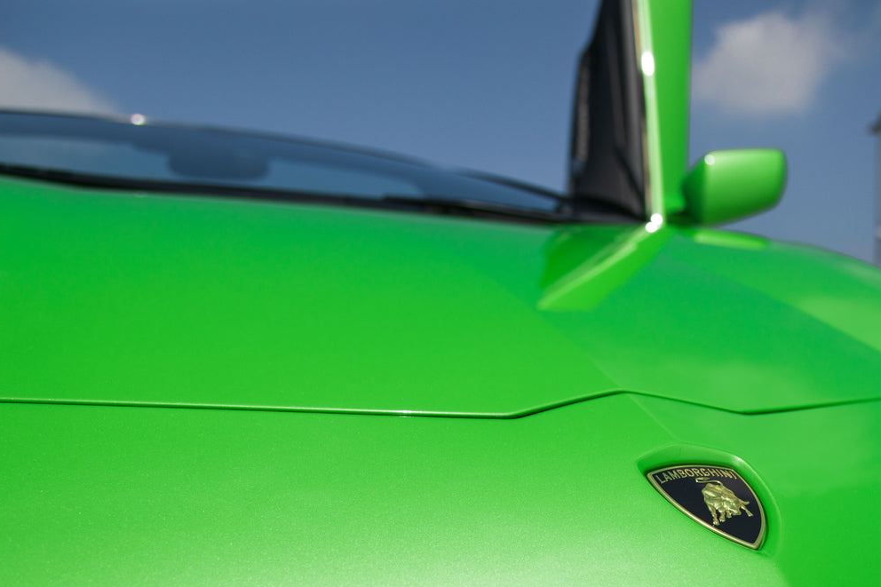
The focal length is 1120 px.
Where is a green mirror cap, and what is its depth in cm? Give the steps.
Position in the image: (734, 185)
Edges: (685, 204), (786, 164)
Apparent size = sqrt((786 - 685)^2 + (204 - 164)^2) = 109 px
True size ≈ 20.7 cm
Distance from the camera = focal length * true size / apparent size = 1120 * 20.7 / 109 = 212.7 cm
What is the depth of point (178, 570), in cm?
100.9
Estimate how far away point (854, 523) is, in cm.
115.0
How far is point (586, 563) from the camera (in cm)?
105.8
